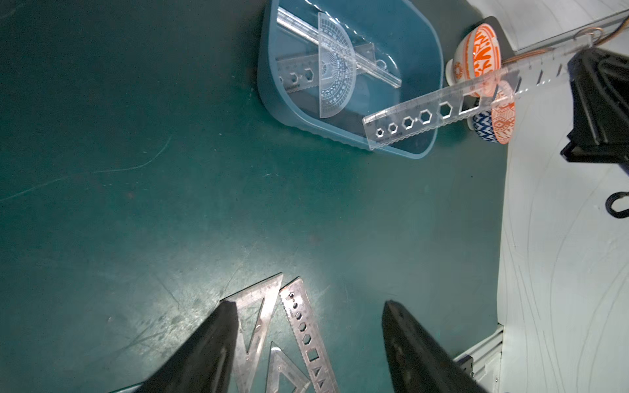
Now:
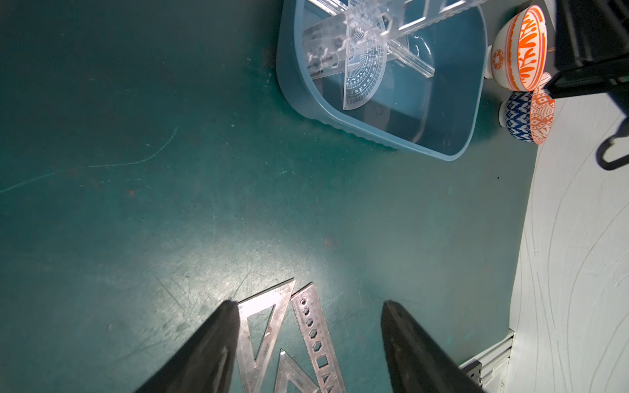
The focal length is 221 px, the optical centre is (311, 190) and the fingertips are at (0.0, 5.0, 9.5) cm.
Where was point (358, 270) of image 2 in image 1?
[343, 266]
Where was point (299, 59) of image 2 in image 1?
[274, 75]
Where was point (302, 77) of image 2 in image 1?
[277, 90]
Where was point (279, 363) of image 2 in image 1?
[271, 355]
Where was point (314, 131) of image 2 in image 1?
[294, 137]
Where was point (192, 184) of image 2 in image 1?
[185, 186]
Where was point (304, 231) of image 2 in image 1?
[289, 228]
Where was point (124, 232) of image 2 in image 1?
[123, 230]
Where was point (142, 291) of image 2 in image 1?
[139, 285]
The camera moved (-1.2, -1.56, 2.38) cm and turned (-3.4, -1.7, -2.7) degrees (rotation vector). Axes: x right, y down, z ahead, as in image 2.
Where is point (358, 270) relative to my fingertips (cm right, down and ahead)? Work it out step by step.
Match in image 1: (343, 266)
Lens distortion: small
Without the rotation = (343, 266) rotated by (3.4, 1.7, 2.7) degrees = (346, 253)
Shift in y = 253 − 270 = -17 px
Pixels from centre = 253 − 190 = 63 px
Depth = (focal length × move down − pixels from centre × move ahead) / shift = (221 × (-1.56) − 63 × 2.38) / (-17) = (-344.76 − 149.94) / (-17) = -494.7 / (-17) = 29.1 cm
Right of the camera ≈ 6.2 cm
Down from the camera ≈ 9.9 cm
Offset = (right, down, depth) − fingertips = (6.2, 9.9, 29.1) − (0.0, 5.0, 9.5) = (6.2, 4.9, 19.6) cm
Would closing now pinch that exact spot? no
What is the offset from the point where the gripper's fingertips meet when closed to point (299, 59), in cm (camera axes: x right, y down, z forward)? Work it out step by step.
Match in image 1: (274, 75)
Lens distortion: small, but non-square pixels can throw off triangulation
Depth ≈ 14.1 cm
Right of the camera ≈ -0.7 cm
Down from the camera ≈ -7.9 cm
Offset = (right, down, depth) − fingertips = (-0.7, -7.9, 14.1) − (0.0, 5.0, 9.5) = (-0.7, -12.9, 4.6) cm
Would closing now pinch that exact spot? no
